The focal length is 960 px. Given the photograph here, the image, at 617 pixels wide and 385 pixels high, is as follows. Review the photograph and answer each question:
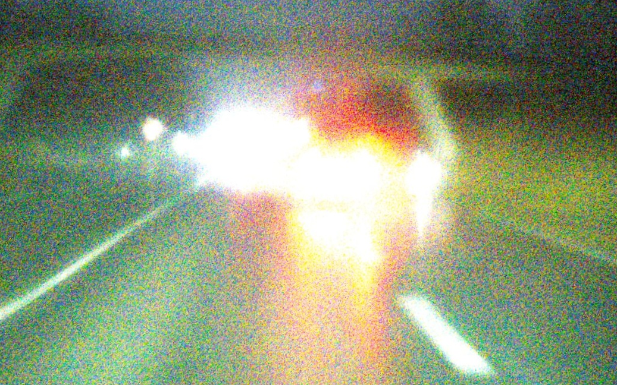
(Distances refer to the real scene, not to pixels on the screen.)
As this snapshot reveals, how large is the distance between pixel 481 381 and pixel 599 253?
28.7 ft

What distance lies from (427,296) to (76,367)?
383 cm

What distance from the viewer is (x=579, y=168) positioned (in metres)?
29.8

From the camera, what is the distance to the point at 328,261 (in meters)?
21.6

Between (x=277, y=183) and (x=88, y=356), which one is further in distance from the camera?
(x=277, y=183)

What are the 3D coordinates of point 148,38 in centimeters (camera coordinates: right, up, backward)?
(-743, 680, -4412)

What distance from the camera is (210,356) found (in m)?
6.83

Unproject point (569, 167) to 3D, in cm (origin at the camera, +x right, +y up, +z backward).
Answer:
(829, 75, -3069)

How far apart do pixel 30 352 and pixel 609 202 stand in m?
20.3

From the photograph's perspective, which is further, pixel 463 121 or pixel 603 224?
pixel 463 121

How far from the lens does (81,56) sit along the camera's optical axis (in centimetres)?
4604

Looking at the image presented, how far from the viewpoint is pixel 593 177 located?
91.6ft

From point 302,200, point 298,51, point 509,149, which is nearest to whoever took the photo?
point 302,200

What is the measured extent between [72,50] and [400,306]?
129 ft

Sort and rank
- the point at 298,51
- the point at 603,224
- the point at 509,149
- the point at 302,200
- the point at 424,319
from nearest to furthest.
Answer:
the point at 424,319 < the point at 603,224 < the point at 302,200 < the point at 509,149 < the point at 298,51

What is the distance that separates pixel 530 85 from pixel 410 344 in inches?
1302

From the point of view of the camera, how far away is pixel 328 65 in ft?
152

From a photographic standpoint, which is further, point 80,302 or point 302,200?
point 302,200

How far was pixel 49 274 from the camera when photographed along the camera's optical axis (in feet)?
35.7

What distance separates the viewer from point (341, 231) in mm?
21535

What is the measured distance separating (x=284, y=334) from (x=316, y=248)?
13759 mm

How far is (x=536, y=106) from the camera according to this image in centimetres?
3864

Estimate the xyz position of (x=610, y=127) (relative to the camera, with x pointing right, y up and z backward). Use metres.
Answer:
(9.60, 1.98, -30.71)
